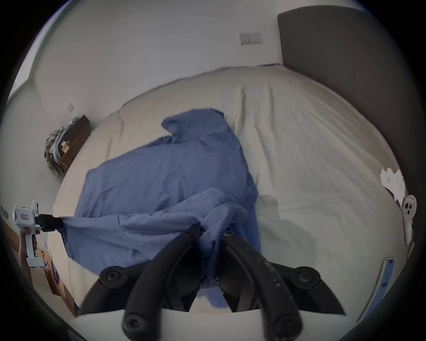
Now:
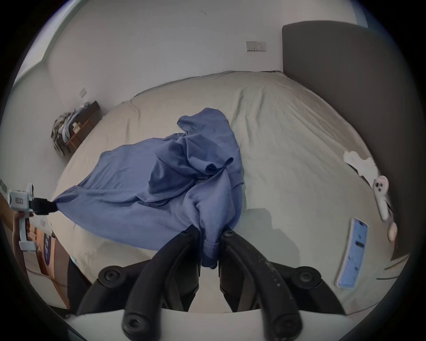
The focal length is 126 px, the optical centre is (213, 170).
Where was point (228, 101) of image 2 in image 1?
[227, 102]
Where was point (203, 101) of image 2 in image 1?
[196, 103]
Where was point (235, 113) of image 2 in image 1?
[239, 120]
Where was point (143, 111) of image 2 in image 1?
[126, 125]
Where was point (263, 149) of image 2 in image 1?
[291, 182]
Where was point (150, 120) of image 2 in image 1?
[132, 137]
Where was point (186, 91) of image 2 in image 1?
[174, 95]
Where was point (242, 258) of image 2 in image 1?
on the gripper
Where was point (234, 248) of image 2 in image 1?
on the gripper
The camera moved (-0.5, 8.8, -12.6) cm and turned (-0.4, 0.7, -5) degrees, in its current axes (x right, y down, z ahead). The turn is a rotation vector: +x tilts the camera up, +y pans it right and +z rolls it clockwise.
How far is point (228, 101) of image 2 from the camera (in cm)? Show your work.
Same point in image 1: (227, 102)
Lens distortion: too large to triangulate
Estimated depth ≈ 51.4 cm
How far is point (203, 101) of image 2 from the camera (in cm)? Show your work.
Same point in image 1: (196, 103)
Lens distortion: too large to triangulate
Estimated depth ≈ 56.2 cm
